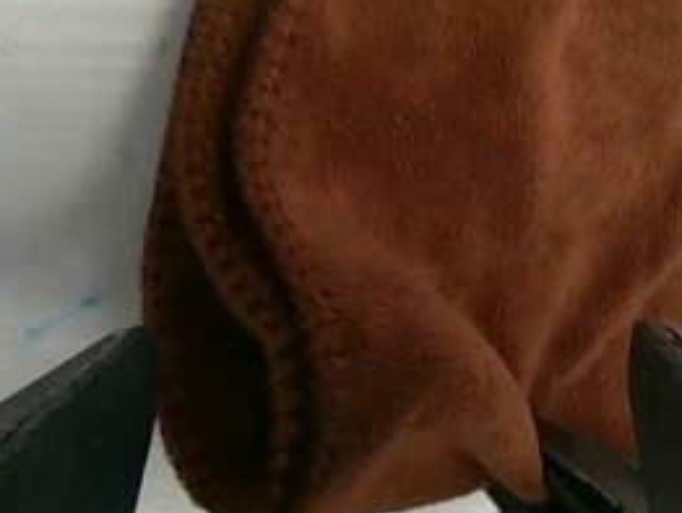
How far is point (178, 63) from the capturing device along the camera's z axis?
177 millimetres

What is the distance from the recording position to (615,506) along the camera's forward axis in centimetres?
18.9

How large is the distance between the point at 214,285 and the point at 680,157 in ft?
0.38

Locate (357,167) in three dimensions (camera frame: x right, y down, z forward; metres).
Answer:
(0.003, -0.016, 0.187)

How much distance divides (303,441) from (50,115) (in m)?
0.07

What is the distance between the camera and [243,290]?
0.559 feet

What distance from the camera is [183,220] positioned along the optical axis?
17.3 cm

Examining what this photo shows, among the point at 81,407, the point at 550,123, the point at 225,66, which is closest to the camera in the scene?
the point at 81,407

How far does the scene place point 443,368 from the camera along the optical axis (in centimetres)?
18.1

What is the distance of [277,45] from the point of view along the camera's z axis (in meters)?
0.17

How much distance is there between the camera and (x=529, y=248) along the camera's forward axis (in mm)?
214

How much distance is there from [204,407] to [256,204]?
36mm

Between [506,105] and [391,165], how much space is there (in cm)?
2.6

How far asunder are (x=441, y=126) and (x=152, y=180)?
0.177 feet

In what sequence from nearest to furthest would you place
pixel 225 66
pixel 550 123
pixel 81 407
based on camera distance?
pixel 81 407 → pixel 225 66 → pixel 550 123

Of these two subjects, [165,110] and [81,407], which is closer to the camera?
[81,407]

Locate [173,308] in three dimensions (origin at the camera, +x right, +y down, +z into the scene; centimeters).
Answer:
(-2.8, 0.8, 17.8)

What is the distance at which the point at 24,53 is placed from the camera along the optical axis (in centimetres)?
16.4

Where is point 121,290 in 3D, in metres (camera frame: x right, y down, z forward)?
(-0.040, 0.006, 0.193)

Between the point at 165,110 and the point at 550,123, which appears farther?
the point at 550,123

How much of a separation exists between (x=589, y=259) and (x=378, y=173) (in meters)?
0.06

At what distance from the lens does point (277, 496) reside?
6.82 inches
